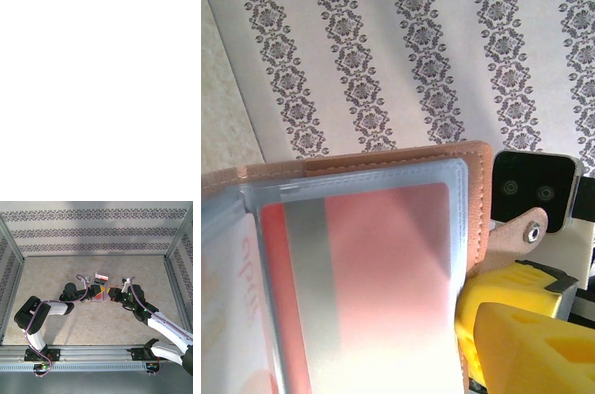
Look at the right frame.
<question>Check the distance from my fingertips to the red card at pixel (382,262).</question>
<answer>About 1.8 cm.</answer>
